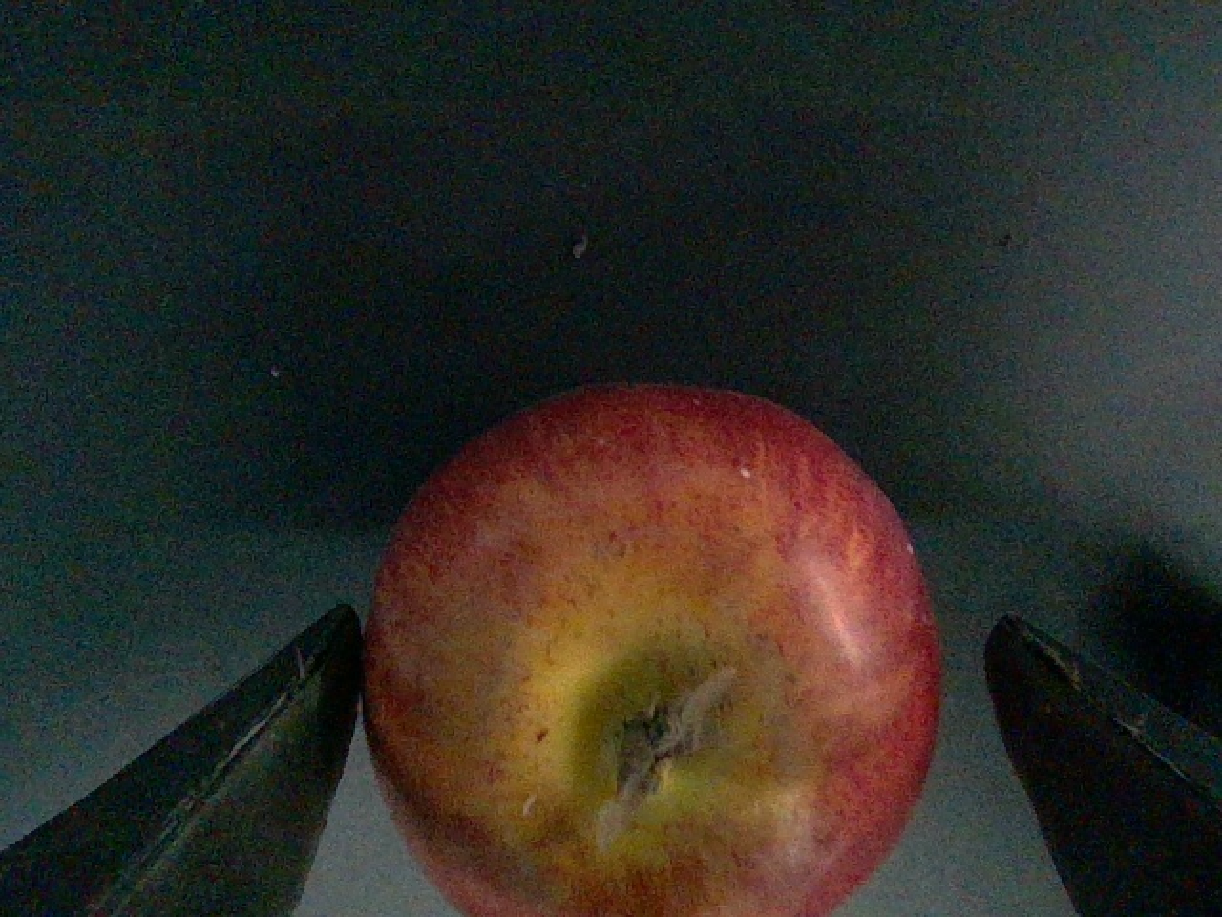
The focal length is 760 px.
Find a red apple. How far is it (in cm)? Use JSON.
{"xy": [648, 650], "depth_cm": 7.1}
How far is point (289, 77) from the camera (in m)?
0.129
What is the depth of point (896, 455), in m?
0.134
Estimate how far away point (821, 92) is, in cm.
13.2
